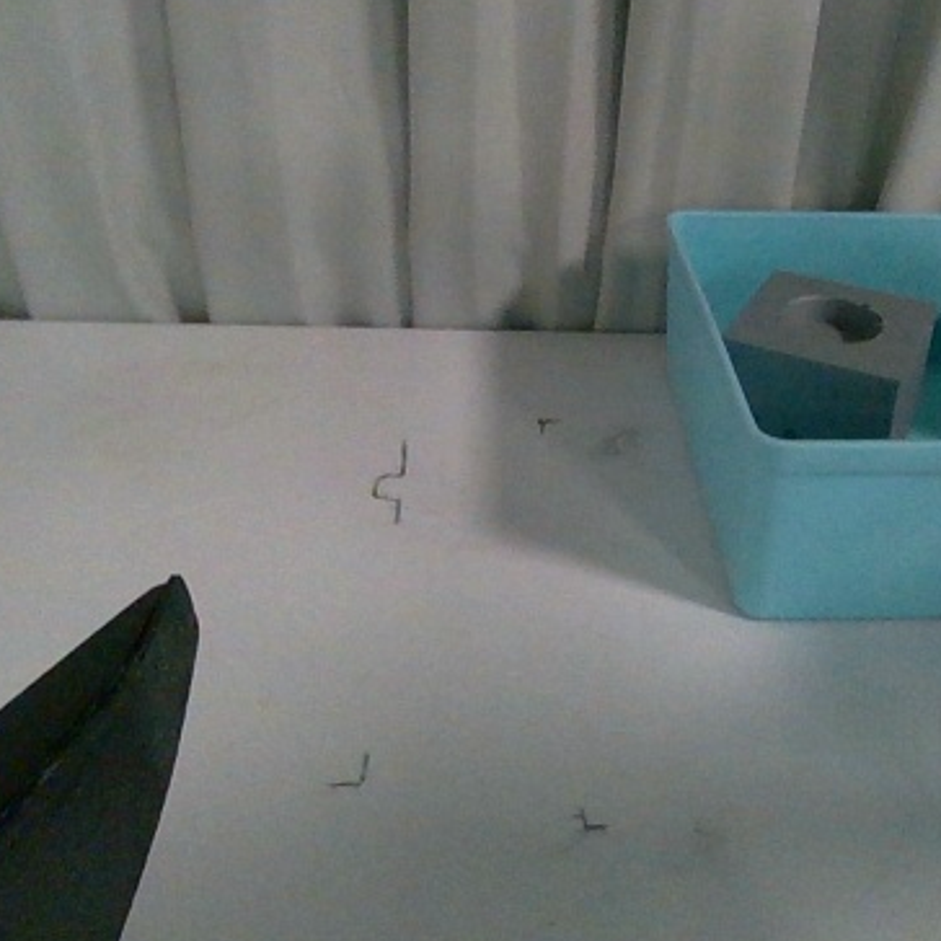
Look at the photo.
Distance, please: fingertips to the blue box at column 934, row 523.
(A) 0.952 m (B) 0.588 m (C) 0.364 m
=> (C) 0.364 m
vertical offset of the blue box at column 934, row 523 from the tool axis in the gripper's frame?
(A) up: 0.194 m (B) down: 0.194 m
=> (B) down: 0.194 m
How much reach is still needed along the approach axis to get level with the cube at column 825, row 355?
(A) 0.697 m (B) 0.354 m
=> (B) 0.354 m
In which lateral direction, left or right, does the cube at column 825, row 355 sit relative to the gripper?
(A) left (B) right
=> (B) right
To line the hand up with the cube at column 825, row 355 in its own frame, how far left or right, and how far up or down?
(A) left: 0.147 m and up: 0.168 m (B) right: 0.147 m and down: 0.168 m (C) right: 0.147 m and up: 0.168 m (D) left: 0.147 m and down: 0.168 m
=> (B) right: 0.147 m and down: 0.168 m
